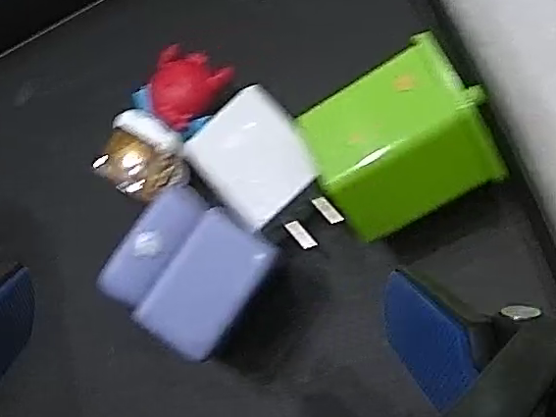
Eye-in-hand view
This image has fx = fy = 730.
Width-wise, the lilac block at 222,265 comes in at 0.026 meters.
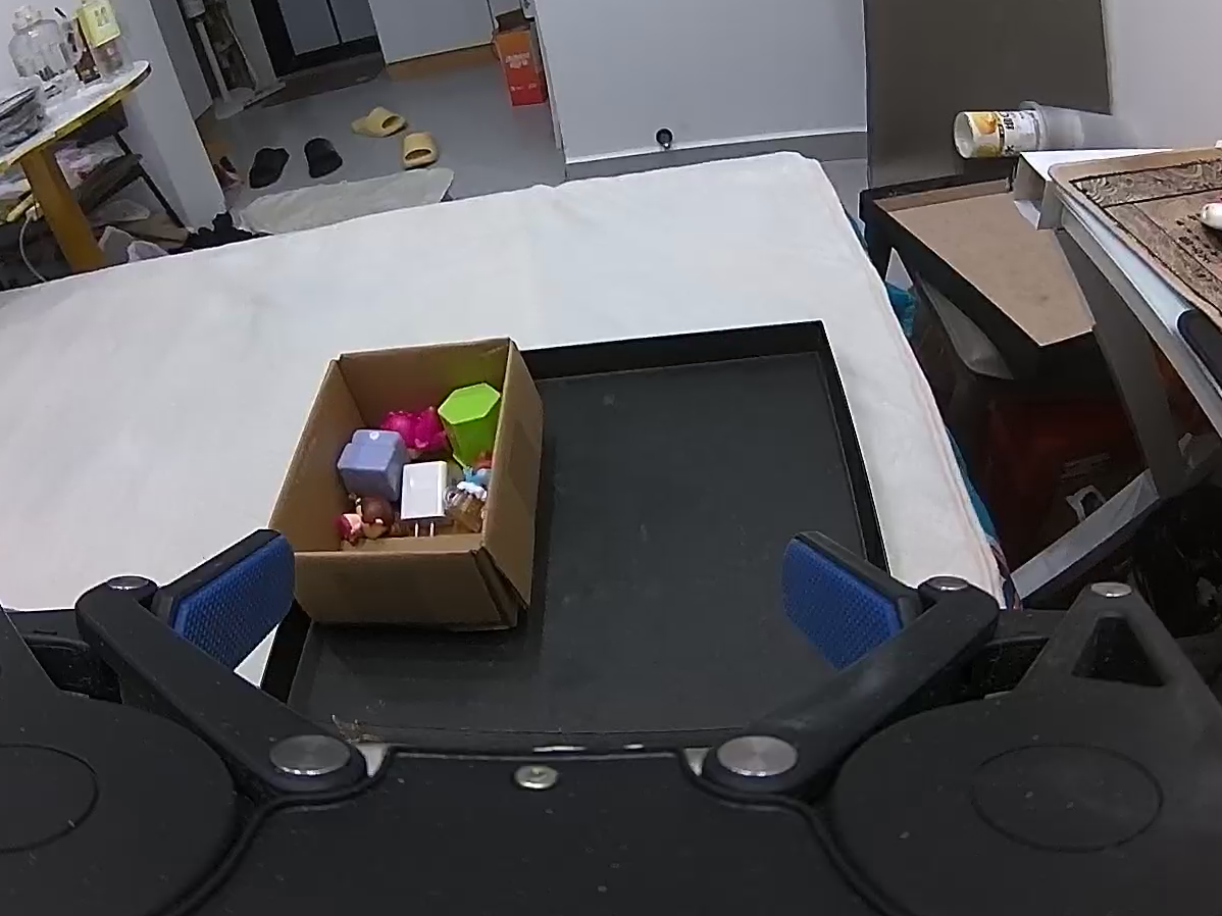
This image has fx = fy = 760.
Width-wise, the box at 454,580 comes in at 0.169 meters.
